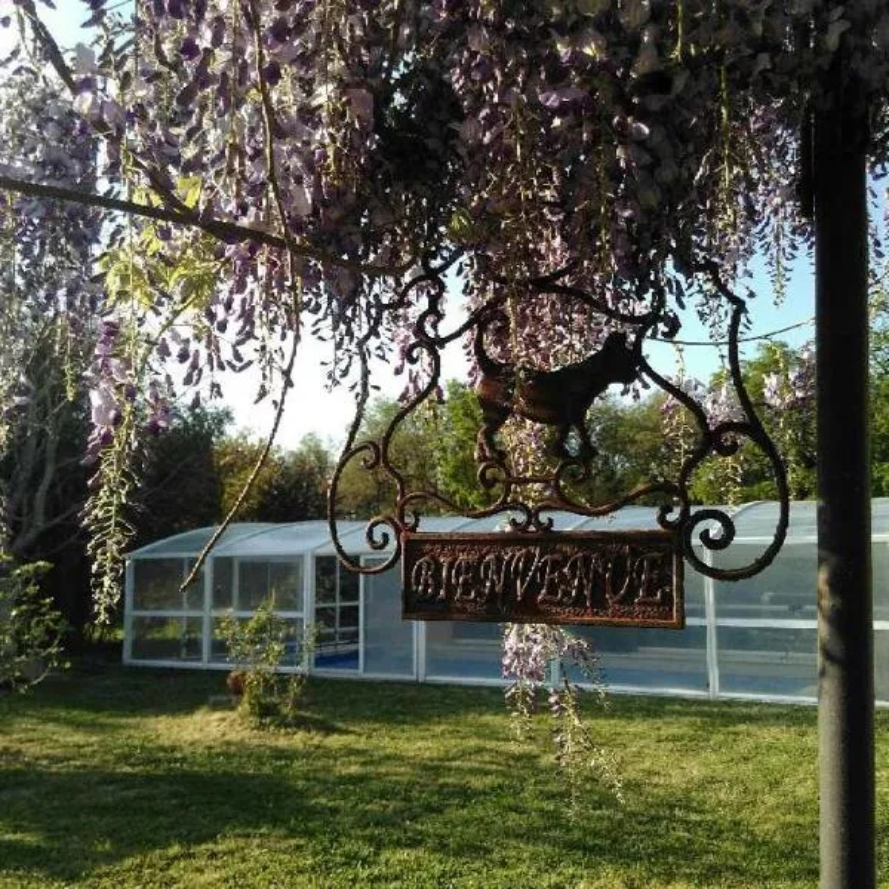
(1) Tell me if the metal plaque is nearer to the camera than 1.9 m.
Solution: Yes
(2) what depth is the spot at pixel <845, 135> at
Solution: Roughly 1.42 m
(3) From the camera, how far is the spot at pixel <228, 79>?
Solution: Roughly 1.42 m
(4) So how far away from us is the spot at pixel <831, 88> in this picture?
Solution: Roughly 1.39 m
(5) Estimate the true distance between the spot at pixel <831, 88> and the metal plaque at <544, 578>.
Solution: Roughly 0.50 m
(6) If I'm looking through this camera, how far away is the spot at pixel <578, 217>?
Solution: Roughly 1.48 m
